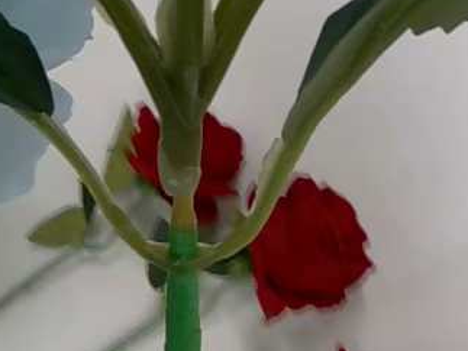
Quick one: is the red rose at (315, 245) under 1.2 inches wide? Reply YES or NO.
NO

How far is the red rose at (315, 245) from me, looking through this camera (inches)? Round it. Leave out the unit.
13

